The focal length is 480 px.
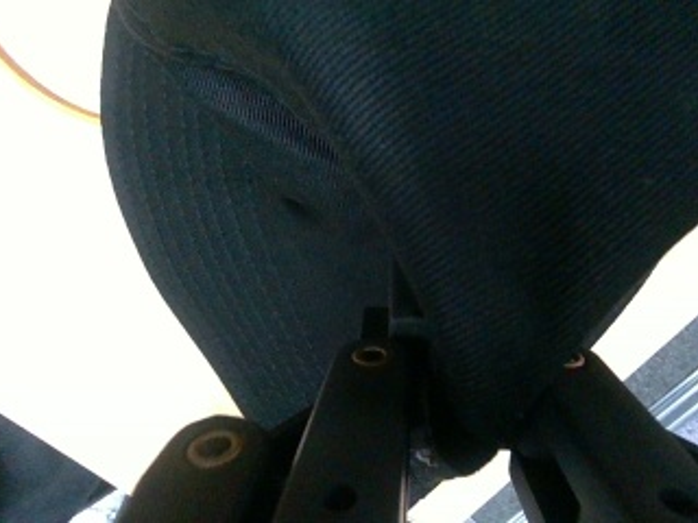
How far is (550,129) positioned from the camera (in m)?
0.07

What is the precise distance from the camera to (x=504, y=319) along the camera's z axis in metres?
0.07

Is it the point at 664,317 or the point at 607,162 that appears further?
the point at 664,317

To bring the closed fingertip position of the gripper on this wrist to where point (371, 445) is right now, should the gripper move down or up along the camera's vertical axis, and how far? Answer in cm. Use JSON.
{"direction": "down", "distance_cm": 1.6}

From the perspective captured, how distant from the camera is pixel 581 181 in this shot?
65 mm

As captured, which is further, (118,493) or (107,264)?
(118,493)

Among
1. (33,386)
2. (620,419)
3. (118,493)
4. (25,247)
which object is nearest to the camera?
(620,419)

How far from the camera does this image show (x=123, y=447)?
12.10 inches

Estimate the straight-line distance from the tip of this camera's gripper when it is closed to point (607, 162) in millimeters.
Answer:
54

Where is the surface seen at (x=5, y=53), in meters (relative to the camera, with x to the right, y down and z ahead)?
(-0.168, -0.102, 0.248)

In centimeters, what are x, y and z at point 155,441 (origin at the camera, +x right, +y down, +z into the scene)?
(-11.9, 11.2, 30.6)

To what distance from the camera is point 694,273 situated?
0.918 feet

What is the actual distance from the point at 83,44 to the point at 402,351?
9.88 inches

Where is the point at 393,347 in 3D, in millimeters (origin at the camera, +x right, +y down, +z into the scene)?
(8, 15, 80)

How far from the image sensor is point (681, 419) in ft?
3.35

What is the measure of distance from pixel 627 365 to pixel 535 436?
277mm

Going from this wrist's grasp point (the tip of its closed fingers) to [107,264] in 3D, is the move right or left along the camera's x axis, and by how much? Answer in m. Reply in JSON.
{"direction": "left", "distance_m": 0.153}

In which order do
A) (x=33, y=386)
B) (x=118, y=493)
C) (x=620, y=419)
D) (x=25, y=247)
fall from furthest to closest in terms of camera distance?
(x=118, y=493) > (x=33, y=386) > (x=25, y=247) > (x=620, y=419)

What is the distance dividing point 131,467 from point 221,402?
0.07 meters

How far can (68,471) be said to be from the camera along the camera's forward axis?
0.41 meters

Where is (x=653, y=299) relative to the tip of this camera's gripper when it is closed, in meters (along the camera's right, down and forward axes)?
(0.175, 0.018, 0.174)

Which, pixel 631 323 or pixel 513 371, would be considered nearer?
pixel 513 371

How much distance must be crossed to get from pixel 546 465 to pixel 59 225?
278mm

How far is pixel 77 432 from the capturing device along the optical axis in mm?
305

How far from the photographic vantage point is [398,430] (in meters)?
0.06

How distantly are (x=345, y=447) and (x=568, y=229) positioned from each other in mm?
43

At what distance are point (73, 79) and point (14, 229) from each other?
0.09 m
